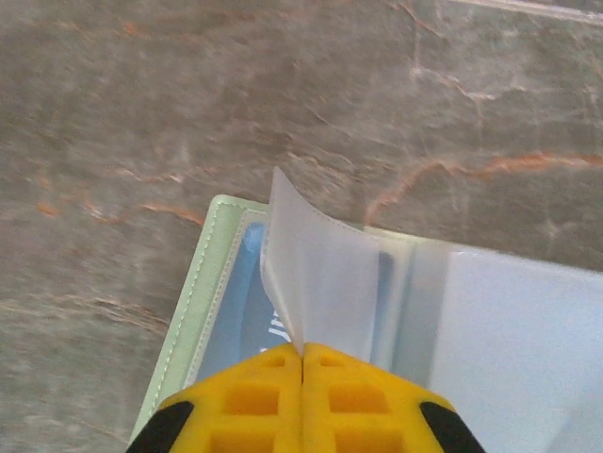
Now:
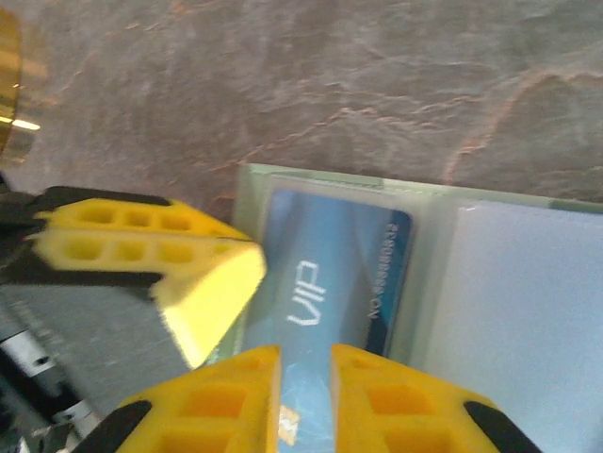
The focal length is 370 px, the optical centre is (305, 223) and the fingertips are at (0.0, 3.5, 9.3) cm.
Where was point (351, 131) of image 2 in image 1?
[293, 172]
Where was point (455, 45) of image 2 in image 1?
[380, 130]
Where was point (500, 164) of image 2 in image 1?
[405, 215]
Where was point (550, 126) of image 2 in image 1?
[437, 196]
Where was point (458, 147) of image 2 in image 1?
[377, 199]
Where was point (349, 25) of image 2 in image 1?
[301, 94]
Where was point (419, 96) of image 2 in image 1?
[351, 157]
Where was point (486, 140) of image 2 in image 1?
[397, 197]
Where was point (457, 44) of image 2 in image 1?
[382, 129]
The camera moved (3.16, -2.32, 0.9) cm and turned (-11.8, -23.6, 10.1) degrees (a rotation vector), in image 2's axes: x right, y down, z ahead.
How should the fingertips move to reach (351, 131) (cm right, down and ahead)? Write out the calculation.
Match in image 1: (293, 172)
Lens distortion: small
With the camera's turn undone = (293, 172) rotated by (11.8, 23.6, -10.1) degrees = (438, 72)
Shift in x = 438 - 351 = 87 px
Pixels from centre = 438 - 305 = 133 px
Depth = (focal length × move right - pixels from centre × move ahead) / shift = (370 × 3.16 - 133 × 0.9) / 87 = (1169.2 - 119.7) / 87 = 1049.5 / 87 = 12.1 cm
Right of the camera = (x - centre x) × depth / focal length = (351 - 305) × 12.1 / 370 = 1.5 cm
Down from the camera = (y - centre y) × depth / focal length = (131 - 223) × 12.1 / 370 = -3.0 cm
From the fingertips = (right, down, depth) - fingertips = (1.5, -3.0, 12.1) - (0.0, 3.5, 9.3) = (1.5, -6.5, 2.8) cm
Would closing now pinch that exact spot? no
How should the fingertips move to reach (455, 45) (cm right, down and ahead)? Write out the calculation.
Match in image 1: (380, 130)
Lens distortion: small
With the camera's turn undone = (380, 130) rotated by (11.8, 23.6, -10.1) degrees = (548, -17)
Shift in x = 548 - 455 = 93 px
Pixels from centre = 548 - 305 = 243 px
Depth = (focal length × move right - pixels from centre × move ahead) / shift = (370 × 3.16 - 243 × 0.9) / 93 = (1169.2 - 218.7) / 93 = 950.5 / 93 = 10.2 cm
Right of the camera = (x - centre x) × depth / focal length = (455 - 305) × 10.2 / 370 = 4.1 cm
Down from the camera = (y - centre y) × depth / focal length = (45 - 223) × 10.2 / 370 = -4.9 cm
From the fingertips = (right, down, depth) - fingertips = (4.1, -4.9, 10.2) - (0.0, 3.5, 9.3) = (4.1, -8.4, 0.9) cm
Would closing now pinch that exact spot? no
